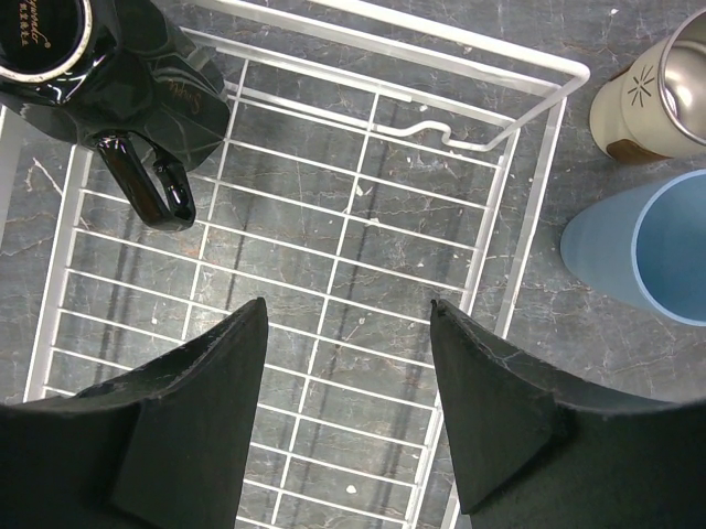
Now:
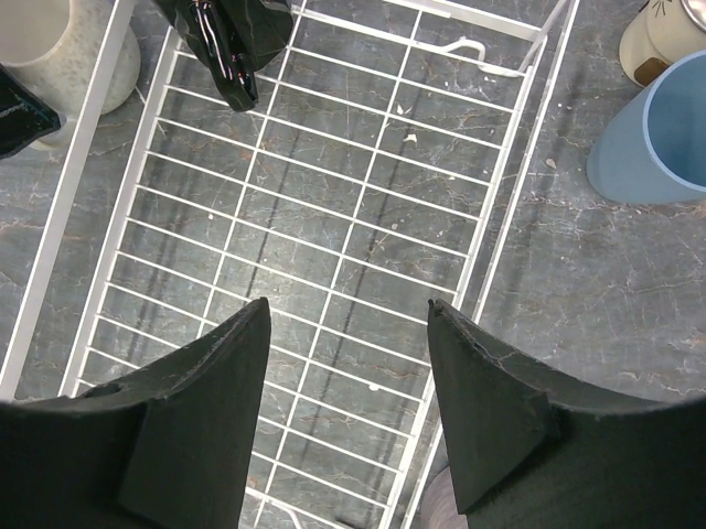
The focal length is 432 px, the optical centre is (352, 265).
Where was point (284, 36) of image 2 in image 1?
[219, 130]
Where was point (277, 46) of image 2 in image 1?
[212, 140]
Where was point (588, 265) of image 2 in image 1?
[565, 348]
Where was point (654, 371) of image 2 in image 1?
hidden
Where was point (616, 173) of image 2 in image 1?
[596, 278]
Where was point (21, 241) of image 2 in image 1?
out of view
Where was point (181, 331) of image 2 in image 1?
hidden
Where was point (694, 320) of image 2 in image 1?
[668, 396]
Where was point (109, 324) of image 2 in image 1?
hidden
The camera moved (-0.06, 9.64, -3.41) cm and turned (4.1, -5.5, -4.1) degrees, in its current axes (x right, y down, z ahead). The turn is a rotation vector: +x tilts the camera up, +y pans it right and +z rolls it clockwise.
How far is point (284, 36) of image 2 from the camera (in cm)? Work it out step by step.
Match in image 1: (219, 130)
Lens distortion: small
Corrected for the turn = (219, 130) rotated by (-4.1, 5.5, 4.1) degrees = (274, 159)
Shift in y = 159 - 36 = 123 px
Pixels from centre = 159 - 265 = -106 px
Depth = (focal length * move down - pixels from centre * move ahead) / shift = (432 * 9.64 - (-106) * (-3.41)) / 123 = (4164.48 - 361.46) / 123 = 3803.02 / 123 = 30.9 cm
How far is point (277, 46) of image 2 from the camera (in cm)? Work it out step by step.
Match in image 1: (212, 140)
Lens distortion: small
Corrected for the turn = (212, 140) rotated by (-4.1, 5.5, 4.1) degrees = (266, 168)
Shift in y = 168 - 46 = 122 px
Pixels from centre = 168 - 265 = -97 px
Depth = (focal length * move down - pixels from centre * move ahead) / shift = (432 * 9.64 - (-97) * (-3.41)) / 122 = (4164.48 - 330.77) / 122 = 3833.71 / 122 = 31.4 cm
